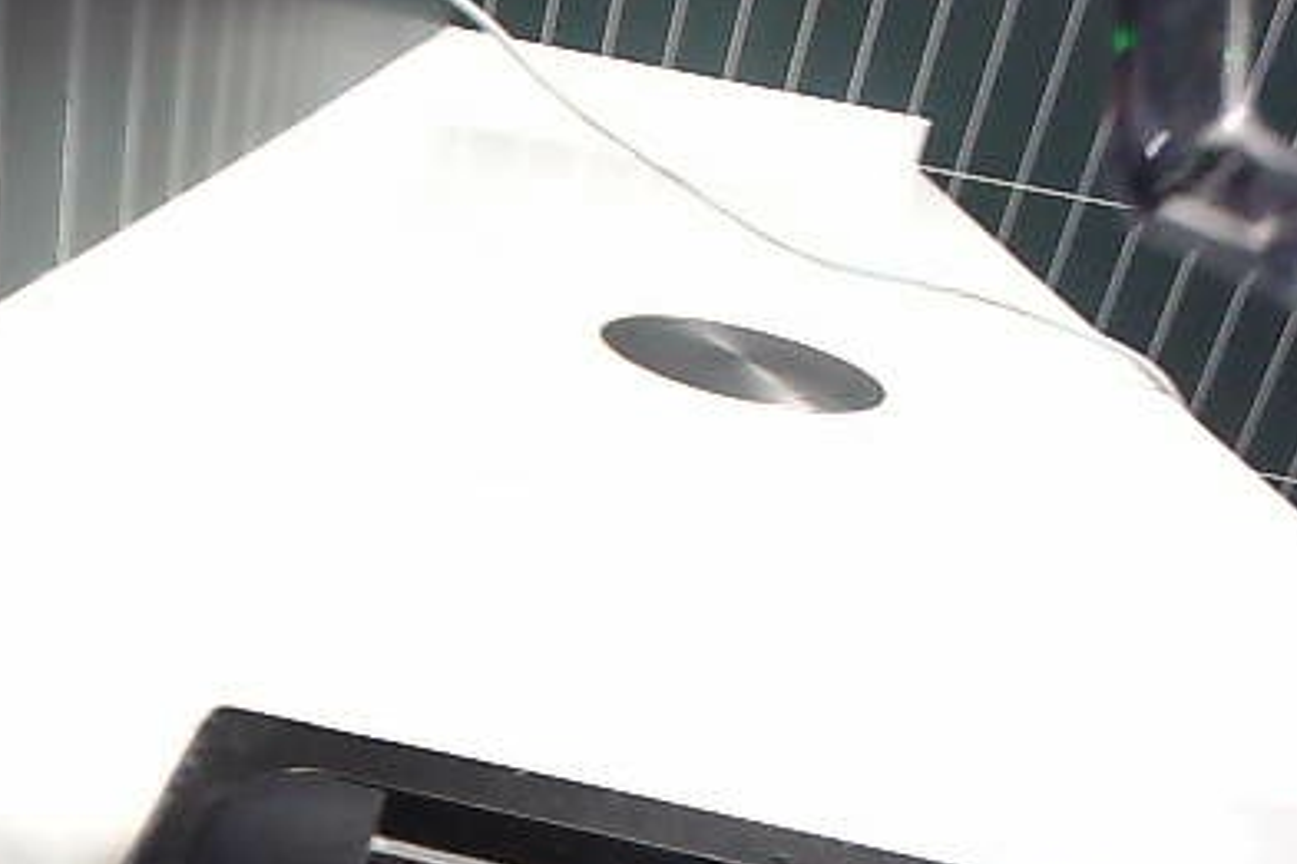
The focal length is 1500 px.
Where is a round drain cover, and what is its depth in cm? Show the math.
Location: (742, 362)
Edges: (603, 329), (883, 399)
Size in the image = sqrt((883 - 603)^2 + (399 - 329)^2) = 289 px
True size: about 16.4 cm
Distance = focal length * true size / size in the image = 1500 * 16.4 / 289 = 85.1 cm
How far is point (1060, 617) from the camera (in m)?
0.596
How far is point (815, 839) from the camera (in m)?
0.404
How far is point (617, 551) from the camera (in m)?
0.578
